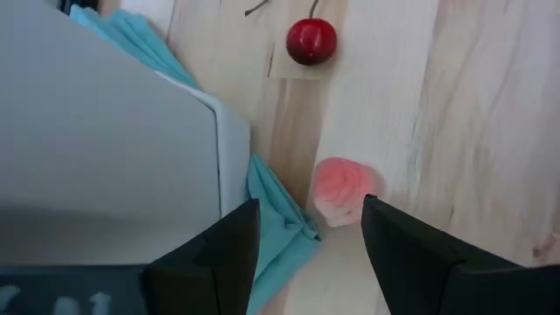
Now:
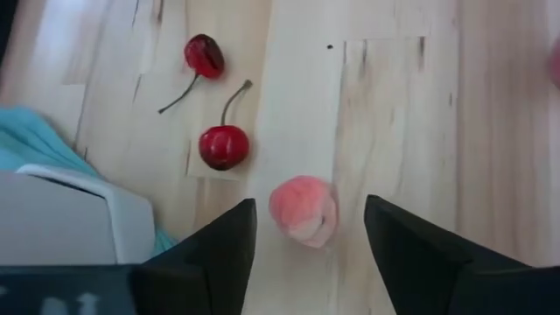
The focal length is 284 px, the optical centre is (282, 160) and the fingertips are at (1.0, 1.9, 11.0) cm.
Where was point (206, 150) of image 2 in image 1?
[294, 42]
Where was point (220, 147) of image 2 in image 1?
[308, 40]
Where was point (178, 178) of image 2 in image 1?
[260, 81]
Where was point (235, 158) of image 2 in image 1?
[322, 54]
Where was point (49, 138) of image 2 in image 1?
[156, 47]
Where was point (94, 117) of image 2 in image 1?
[188, 25]
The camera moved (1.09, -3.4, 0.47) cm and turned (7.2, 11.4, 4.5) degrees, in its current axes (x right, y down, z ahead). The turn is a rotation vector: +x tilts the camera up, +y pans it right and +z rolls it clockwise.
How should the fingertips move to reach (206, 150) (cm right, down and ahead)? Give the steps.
Same point in image 1: (294, 42)
Lens distortion: small
Without the rotation = (294, 42) rotated by (-7.2, -11.4, -4.5) degrees = (230, 82)
Parallax in y = 82 - 150 = -68 px
Pixels from centre = 82 - 160 = -78 px
Depth = (focal length * move down - pixels from centre * move ahead) / parallax = (284 * (-3.4) - (-78) * 0.47) / (-68) = (-965.6 - (-36.66)) / (-68) = -928.94 / (-68) = 13.7 cm
Right of the camera = (x - centre x) * depth / focal length = (206 - 282) * 13.7 / 284 = -3.7 cm
Down from the camera = (y - centre y) * depth / focal length = (150 - 160) * 13.7 / 284 = -0.5 cm
From the fingertips = (right, down, depth) - fingertips = (-3.7, -0.5, 13.7) - (1.0, 1.9, 11.0) = (-4.7, -2.4, 2.7) cm
If I closed now, would that point be between the fingertips? no
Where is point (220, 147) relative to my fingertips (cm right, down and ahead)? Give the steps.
Same point in image 1: (308, 40)
Lens distortion: small
Without the rotation = (308, 40) rotated by (-7.2, -11.4, -4.5) degrees = (244, 80)
Parallax in y = 80 - 147 = -67 px
Pixels from centre = 80 - 160 = -80 px
Depth = (focal length * move down - pixels from centre * move ahead) / parallax = (284 * (-3.4) - (-80) * 0.47) / (-67) = (-965.6 - (-37.6)) / (-67) = -928 / (-67) = 13.9 cm
Right of the camera = (x - centre x) * depth / focal length = (220 - 282) * 13.9 / 284 = -3.0 cm
Down from the camera = (y - centre y) * depth / focal length = (147 - 160) * 13.9 / 284 = -0.6 cm
From the fingertips = (right, down, depth) - fingertips = (-3.0, -0.6, 13.9) - (1.0, 1.9, 11.0) = (-4.0, -2.5, 2.9) cm
If I closed now, would that point be between the fingertips? no
